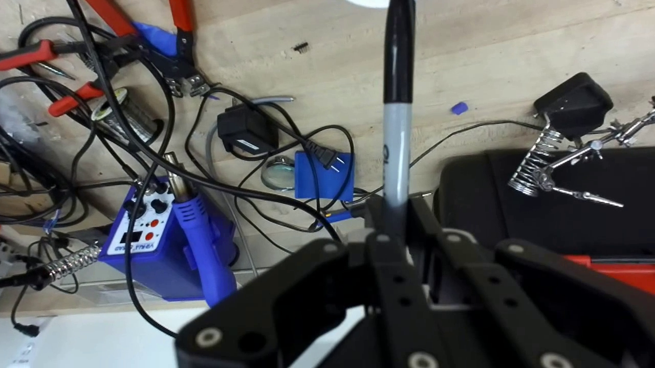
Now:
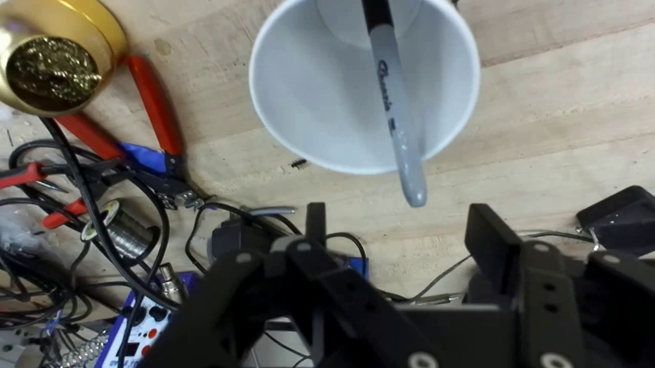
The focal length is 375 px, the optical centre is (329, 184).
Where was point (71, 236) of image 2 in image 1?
[72, 133]
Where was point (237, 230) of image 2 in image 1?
[241, 113]
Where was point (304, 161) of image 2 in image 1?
[306, 45]
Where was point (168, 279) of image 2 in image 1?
[172, 166]
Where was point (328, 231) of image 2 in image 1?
[322, 123]
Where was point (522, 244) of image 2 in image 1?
on the gripper
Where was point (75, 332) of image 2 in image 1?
[65, 247]
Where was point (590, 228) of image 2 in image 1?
[544, 112]
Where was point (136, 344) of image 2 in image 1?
[139, 232]
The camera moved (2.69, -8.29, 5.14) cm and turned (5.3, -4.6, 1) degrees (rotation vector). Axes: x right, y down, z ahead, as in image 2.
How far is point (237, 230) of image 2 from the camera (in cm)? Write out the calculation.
In image 1: (241, 113)
Lens distortion: small
With the camera's turn undone = (241, 113) rotated by (-5.3, 4.6, -1) degrees = (272, 150)
Parallax in y = 150 − 230 = -80 px
Pixels from centre = 150 − 184 = -34 px
Depth = (focal length × move down − pixels from centre × move ahead) / parallax = (375 × (-8.29) − (-34) × 5.14) / (-80) = (-3108.75 − (-174.76)) / (-80) = -2933.99 / (-80) = 36.7 cm
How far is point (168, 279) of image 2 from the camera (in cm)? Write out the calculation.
In image 1: (172, 166)
Lens distortion: small
With the camera's turn undone = (172, 166) rotated by (-5.3, 4.6, -1) degrees = (206, 203)
Parallax in y = 203 − 279 = -76 px
Pixels from centre = 203 − 184 = 19 px
Depth = (focal length × move down − pixels from centre × move ahead) / parallax = (375 × (-8.29) − 19 × 5.14) / (-76) = (-3108.75 − 97.66) / (-76) = -3206.41 / (-76) = 42.2 cm
